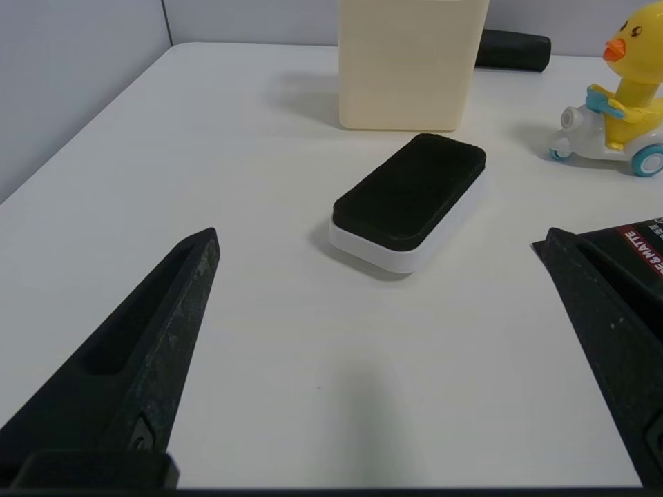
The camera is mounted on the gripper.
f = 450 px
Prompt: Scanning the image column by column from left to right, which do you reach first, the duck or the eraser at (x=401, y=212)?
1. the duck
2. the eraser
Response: 2

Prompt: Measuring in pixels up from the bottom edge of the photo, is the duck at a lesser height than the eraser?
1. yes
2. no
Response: 2

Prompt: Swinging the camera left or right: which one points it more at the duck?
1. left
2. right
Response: 2

